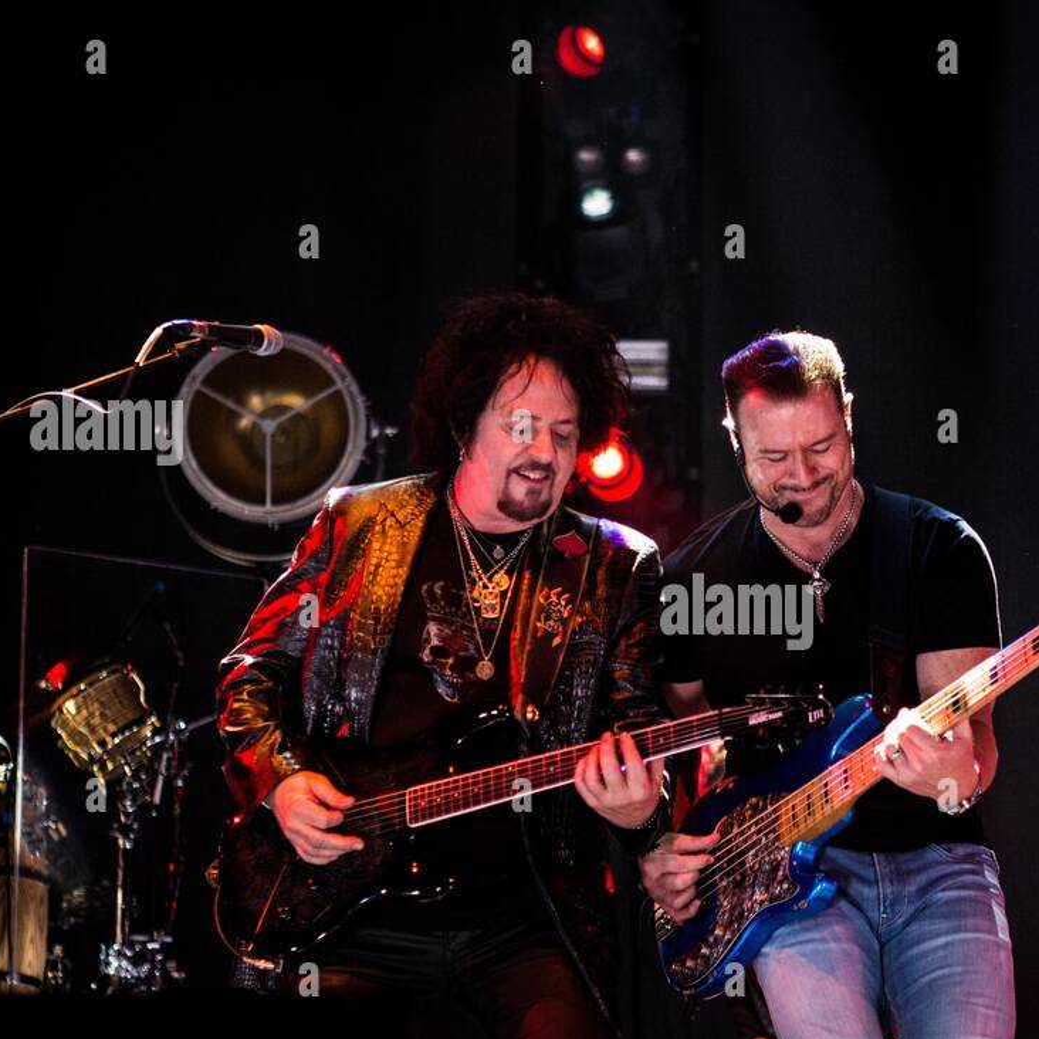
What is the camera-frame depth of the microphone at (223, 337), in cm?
417.6
